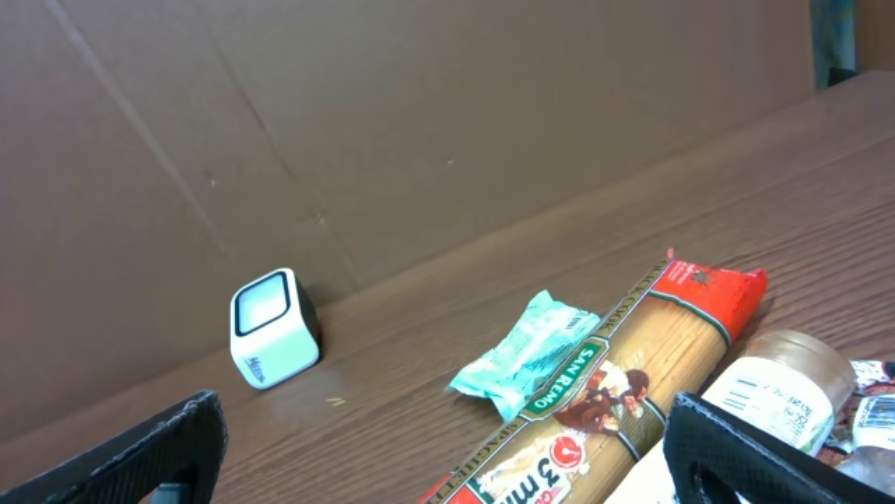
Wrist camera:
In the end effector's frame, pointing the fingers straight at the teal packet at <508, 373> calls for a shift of 4.9 centimeters to the right and 16.0 centimeters down.
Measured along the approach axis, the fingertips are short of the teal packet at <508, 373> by 20.7 centimeters.
